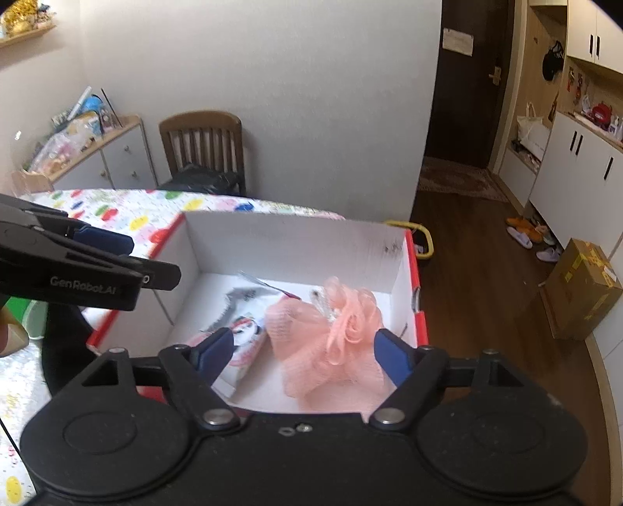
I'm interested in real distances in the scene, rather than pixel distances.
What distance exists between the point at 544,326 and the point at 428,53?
1.361 metres

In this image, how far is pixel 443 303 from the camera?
123.3 cm

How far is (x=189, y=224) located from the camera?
1.092 feet

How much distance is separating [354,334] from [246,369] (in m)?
0.110

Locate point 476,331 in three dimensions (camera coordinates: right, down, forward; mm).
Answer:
(756, 293, 1110)

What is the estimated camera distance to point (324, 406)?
25.1 cm

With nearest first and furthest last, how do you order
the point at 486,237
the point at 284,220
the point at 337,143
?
the point at 284,220
the point at 337,143
the point at 486,237

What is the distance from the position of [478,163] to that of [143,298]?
115.34 inches

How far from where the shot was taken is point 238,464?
1.79 inches

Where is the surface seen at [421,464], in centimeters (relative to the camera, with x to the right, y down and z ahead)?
(2.3, 3.9, 4.4)

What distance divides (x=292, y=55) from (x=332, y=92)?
20.6 cm

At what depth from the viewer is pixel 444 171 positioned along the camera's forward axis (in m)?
2.240

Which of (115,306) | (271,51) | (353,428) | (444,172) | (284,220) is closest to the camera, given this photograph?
(353,428)

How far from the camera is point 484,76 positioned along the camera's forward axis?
1744mm

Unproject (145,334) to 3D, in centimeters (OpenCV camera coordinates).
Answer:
(-16.8, 7.2, 26.3)

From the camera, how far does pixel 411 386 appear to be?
0.075 meters

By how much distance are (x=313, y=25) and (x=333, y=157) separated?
0.539 m

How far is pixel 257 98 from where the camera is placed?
97.2 cm

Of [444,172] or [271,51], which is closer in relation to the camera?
[271,51]

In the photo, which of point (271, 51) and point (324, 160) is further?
point (324, 160)

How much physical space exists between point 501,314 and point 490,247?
20.99 inches

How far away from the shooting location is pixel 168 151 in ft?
3.706

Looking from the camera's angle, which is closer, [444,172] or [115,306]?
[115,306]
